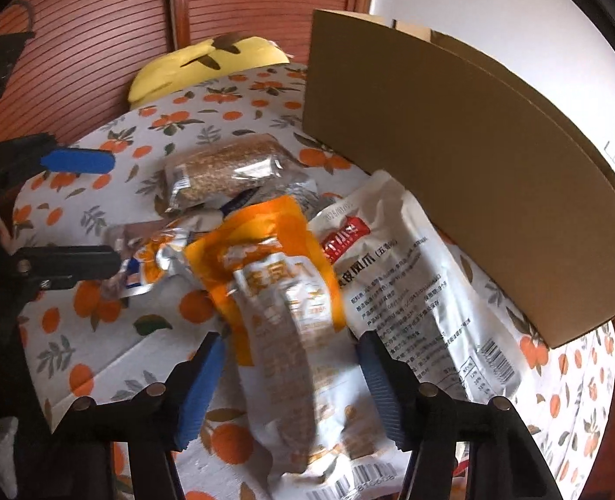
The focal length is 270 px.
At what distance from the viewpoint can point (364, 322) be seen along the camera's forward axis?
0.12m

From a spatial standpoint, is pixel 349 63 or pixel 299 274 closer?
pixel 299 274

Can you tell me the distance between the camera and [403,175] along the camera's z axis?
188 mm

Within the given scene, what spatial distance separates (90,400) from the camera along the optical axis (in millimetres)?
53

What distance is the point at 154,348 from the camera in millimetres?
119

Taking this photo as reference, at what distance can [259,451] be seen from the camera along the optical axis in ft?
0.33

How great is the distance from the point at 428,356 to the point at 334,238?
0.239 ft

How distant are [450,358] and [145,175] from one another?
0.797 feet

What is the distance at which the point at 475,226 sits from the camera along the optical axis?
162 millimetres

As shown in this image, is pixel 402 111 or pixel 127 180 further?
pixel 127 180

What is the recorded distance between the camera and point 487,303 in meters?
0.16

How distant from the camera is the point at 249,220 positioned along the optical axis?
0.13 meters

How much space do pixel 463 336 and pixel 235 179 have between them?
157 mm

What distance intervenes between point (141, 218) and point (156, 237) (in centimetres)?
4.4

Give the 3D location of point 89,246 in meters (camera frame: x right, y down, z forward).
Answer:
(-0.096, -0.003, 0.090)

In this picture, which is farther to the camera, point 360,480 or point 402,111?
point 402,111

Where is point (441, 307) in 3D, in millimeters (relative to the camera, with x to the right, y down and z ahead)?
(59, 24, 105)
